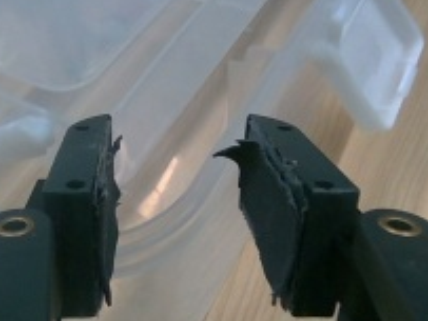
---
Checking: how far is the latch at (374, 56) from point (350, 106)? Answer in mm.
Around 29 mm
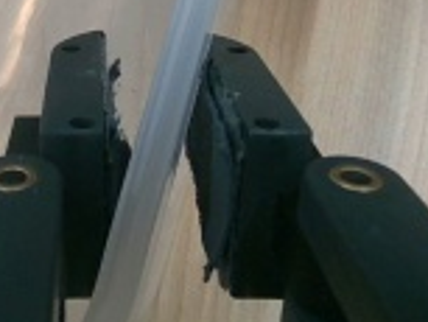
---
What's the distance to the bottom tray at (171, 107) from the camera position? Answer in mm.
Around 87 mm
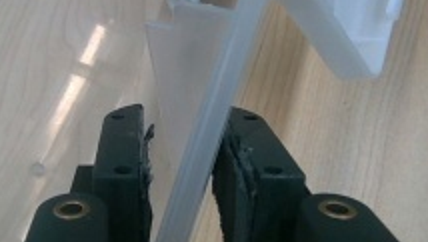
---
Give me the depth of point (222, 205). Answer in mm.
Around 98 mm
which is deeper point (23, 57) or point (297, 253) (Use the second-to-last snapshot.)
Point (23, 57)
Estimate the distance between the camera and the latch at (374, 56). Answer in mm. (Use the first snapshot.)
Around 212 mm
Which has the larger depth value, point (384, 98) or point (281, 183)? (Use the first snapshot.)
Point (384, 98)
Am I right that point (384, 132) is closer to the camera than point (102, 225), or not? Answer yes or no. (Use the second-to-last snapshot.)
No
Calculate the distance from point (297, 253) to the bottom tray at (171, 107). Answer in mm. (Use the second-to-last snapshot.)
Around 26 mm
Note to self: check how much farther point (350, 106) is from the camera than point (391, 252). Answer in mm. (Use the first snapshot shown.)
Around 128 mm
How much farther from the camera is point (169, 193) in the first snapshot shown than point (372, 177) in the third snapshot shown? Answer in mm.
67 mm
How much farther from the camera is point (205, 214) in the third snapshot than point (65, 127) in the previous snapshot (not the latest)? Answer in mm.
85 mm
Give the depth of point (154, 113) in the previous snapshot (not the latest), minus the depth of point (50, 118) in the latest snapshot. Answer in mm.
-95 mm
